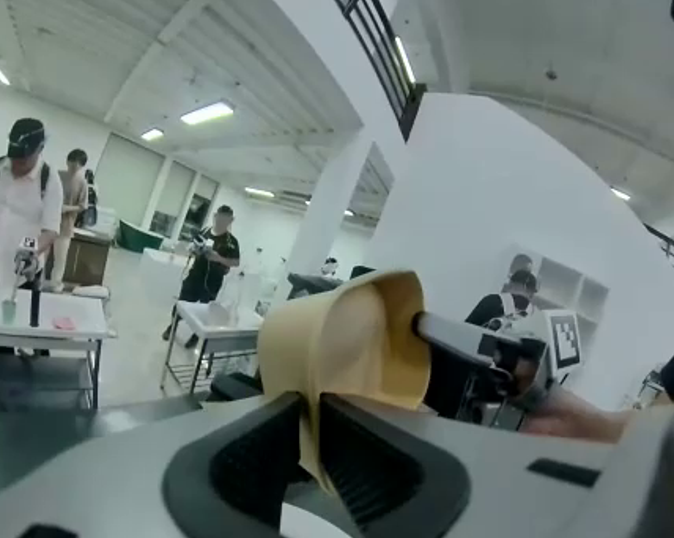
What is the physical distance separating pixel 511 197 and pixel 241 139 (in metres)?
3.745

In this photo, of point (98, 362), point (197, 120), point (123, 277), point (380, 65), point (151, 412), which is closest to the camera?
point (98, 362)

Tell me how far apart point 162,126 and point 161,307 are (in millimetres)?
3579

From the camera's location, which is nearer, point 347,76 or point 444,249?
point 347,76

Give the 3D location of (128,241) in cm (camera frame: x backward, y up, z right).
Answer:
(-445.8, 73.6, -496.9)

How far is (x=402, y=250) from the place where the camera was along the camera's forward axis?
8.270 ft

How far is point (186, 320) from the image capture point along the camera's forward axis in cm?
139.9

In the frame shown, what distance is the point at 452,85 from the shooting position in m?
3.594

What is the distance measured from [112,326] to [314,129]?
322.2cm

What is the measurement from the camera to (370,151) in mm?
2299

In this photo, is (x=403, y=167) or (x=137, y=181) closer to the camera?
(x=403, y=167)

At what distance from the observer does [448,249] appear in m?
2.301

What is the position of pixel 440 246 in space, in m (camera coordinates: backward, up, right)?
(-2.344, 0.235, 1.044)

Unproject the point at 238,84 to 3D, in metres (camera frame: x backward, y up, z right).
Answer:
(-2.043, 1.989, -0.984)

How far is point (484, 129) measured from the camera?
7.562ft

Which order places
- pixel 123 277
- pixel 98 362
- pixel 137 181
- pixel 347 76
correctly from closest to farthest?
pixel 98 362 → pixel 347 76 → pixel 123 277 → pixel 137 181

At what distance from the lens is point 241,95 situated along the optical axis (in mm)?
2245

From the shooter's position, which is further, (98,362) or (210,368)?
(210,368)

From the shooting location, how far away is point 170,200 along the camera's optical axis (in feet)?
16.372

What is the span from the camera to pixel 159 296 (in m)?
3.041

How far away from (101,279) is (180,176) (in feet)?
12.443

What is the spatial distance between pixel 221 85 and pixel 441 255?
9.863 feet

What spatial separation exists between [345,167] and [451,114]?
1777 mm
